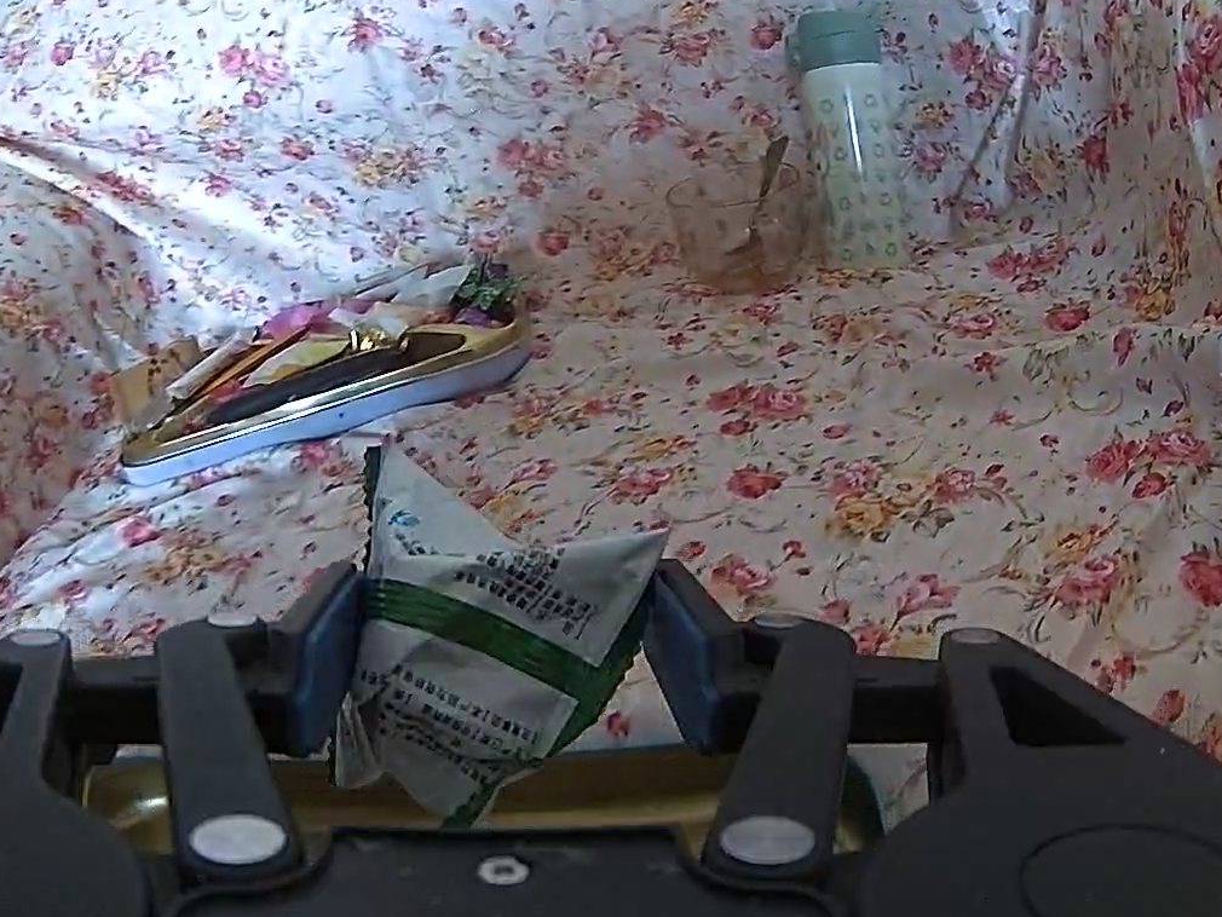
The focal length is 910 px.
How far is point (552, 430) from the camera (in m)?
0.52
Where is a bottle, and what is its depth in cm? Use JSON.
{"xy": [845, 88], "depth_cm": 59.0}
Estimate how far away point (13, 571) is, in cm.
53.2
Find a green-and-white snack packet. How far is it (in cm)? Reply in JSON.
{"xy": [495, 645], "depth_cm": 12.1}
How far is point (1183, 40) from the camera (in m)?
0.32
